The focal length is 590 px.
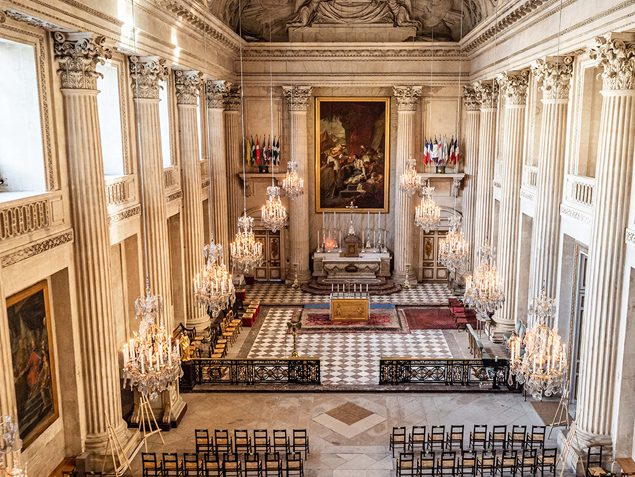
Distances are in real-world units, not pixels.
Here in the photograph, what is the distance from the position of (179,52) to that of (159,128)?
7.90 feet

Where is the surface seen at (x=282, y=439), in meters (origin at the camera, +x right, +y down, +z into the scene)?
(-0.68, 3.95, 11.75)

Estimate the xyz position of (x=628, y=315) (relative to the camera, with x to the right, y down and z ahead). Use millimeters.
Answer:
(5237, 1291, 9803)

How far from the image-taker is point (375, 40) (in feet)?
71.1

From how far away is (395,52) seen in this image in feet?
70.2

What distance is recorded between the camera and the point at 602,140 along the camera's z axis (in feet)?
32.5

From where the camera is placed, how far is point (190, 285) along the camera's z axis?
1653 centimetres

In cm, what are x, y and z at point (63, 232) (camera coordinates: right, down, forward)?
(-402, -9, 955)

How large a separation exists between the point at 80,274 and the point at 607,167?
8968 millimetres

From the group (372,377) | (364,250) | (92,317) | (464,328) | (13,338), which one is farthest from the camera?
(364,250)

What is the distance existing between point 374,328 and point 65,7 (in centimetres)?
1280

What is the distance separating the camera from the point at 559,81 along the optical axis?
1221 cm

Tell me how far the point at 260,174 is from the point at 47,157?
13.2 meters

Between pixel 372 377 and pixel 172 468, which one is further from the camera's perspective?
pixel 372 377

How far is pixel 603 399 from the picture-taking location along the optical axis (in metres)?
10.3

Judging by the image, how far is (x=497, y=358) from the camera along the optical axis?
14.7 meters

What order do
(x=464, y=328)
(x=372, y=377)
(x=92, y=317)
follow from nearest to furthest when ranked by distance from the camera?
(x=92, y=317) → (x=372, y=377) → (x=464, y=328)

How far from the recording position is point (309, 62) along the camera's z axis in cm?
2164

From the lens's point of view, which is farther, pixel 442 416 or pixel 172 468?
pixel 442 416

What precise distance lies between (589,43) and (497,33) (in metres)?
6.36

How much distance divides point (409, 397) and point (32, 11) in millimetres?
10590

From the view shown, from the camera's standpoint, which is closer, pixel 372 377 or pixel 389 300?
pixel 372 377

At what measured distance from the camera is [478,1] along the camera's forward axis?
18.9 metres
